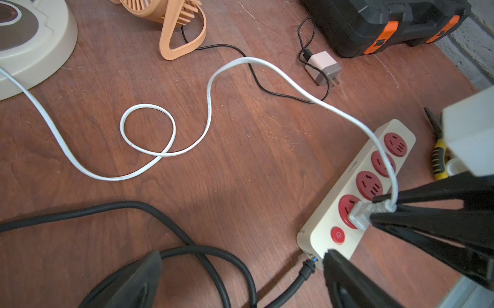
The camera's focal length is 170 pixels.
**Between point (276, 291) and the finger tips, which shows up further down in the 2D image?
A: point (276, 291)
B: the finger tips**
A

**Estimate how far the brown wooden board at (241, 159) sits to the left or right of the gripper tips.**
left by 3 mm

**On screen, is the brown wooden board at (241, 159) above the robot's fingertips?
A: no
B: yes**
B

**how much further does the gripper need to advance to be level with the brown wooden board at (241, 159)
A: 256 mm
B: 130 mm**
B

